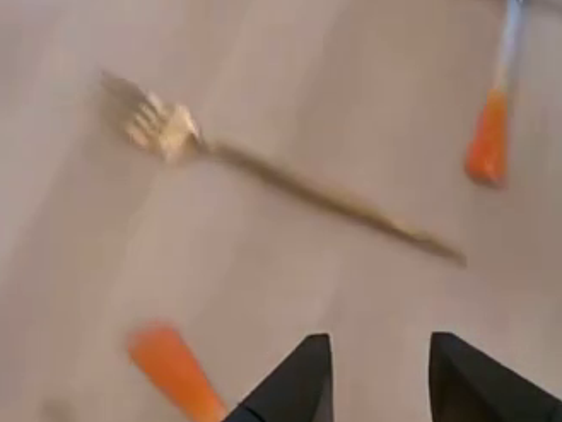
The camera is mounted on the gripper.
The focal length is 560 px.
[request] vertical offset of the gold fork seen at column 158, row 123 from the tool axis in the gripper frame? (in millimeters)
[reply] The gripper should go 30 mm up.
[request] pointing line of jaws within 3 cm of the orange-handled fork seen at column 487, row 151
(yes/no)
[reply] No
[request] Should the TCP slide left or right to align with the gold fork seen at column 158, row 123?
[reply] Left!
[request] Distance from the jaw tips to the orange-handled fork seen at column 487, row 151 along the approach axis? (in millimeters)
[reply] Still 171 mm.
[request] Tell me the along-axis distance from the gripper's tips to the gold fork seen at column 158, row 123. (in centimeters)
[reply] 18.3 cm ahead.
